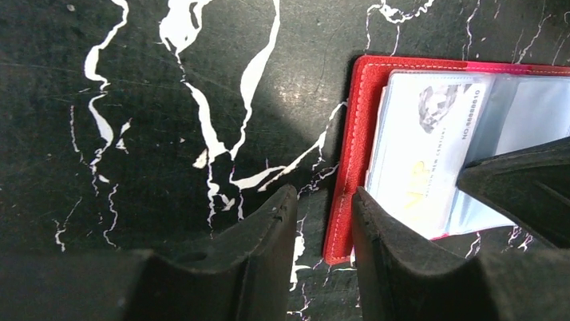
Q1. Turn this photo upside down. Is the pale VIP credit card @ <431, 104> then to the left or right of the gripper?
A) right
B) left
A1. B) left

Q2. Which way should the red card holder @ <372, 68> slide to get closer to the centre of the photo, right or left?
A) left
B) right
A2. A) left

